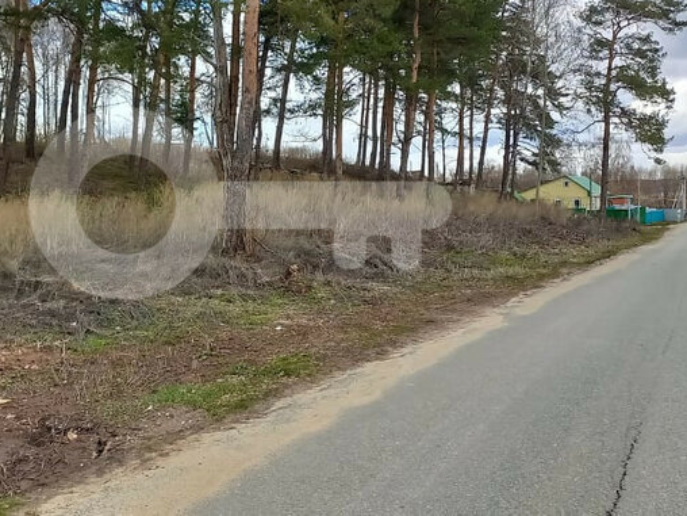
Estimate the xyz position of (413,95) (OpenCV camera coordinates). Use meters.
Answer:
(2.25, -5.37, 26.91)

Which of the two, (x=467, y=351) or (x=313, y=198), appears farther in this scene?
(x=313, y=198)

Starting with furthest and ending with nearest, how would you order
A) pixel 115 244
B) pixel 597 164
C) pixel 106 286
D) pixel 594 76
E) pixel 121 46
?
pixel 597 164, pixel 594 76, pixel 121 46, pixel 115 244, pixel 106 286

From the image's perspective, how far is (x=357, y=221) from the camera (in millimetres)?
17243

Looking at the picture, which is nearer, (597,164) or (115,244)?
(115,244)

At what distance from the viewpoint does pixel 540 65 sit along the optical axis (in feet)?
127

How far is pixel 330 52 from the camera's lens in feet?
66.3

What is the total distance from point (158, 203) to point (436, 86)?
12.1 metres

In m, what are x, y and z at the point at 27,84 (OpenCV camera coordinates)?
(-12.65, -6.97, 30.75)

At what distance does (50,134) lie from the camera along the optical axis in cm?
3685

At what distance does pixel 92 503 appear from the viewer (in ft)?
12.5

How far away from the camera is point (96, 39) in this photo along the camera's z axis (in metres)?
15.8

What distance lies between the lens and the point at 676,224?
275ft

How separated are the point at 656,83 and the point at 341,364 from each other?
35409 mm

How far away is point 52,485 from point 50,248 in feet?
22.5

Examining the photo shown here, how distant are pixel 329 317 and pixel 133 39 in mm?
9167

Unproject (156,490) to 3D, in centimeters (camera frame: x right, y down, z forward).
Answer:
(-96, 119, 400)

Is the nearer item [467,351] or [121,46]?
[467,351]

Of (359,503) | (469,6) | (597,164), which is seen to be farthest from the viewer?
(597,164)

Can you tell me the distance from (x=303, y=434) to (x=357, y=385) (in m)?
1.44

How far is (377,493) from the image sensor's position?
4.03 m

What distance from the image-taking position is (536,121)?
42843mm

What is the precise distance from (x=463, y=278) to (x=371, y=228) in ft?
9.82
